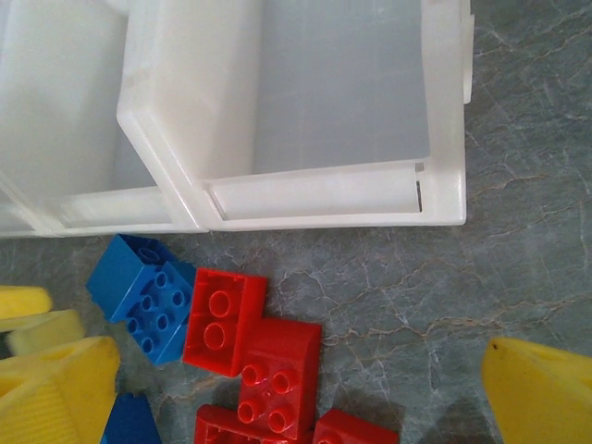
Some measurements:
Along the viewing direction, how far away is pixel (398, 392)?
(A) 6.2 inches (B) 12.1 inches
A
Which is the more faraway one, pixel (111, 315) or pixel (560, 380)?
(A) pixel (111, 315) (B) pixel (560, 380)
A
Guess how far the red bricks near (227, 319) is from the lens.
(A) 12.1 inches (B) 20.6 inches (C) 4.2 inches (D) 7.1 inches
D
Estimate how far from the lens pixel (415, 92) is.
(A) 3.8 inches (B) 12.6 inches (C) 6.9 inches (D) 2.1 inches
C
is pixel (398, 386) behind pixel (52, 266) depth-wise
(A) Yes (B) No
B
